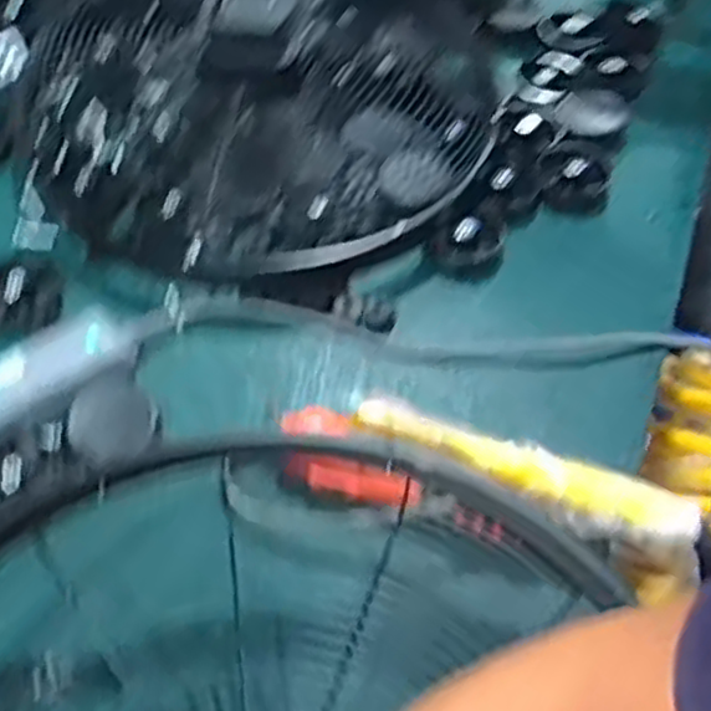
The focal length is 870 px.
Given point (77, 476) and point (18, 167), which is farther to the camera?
point (18, 167)

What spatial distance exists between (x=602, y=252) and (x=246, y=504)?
15.28 inches

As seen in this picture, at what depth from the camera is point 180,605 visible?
0.560 metres

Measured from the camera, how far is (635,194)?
0.799 metres

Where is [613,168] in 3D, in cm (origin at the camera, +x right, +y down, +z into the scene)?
(23.6, -17.1, 79.8)

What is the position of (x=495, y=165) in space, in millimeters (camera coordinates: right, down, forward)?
(123, -167, 769)

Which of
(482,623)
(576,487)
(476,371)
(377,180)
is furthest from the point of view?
(377,180)

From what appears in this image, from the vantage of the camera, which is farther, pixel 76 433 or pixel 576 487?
pixel 76 433

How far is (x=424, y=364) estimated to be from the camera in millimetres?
683

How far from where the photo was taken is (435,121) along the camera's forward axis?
80.4cm

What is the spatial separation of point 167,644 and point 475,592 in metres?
0.201

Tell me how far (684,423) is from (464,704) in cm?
66.5

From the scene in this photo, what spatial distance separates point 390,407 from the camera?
0.501 metres

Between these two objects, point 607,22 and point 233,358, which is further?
point 607,22

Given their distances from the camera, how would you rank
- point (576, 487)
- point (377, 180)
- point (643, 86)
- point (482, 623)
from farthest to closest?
point (643, 86) > point (377, 180) > point (482, 623) > point (576, 487)

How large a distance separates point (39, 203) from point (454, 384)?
1.263 ft

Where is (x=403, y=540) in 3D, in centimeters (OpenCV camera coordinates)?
(3.2, 12.5, 58.8)

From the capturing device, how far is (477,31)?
2.895 ft

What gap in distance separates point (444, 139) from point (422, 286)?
173mm

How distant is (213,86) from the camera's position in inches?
29.40

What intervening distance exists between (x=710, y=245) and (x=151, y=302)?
3.115ft

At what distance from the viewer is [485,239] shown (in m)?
0.735

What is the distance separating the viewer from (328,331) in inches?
27.17
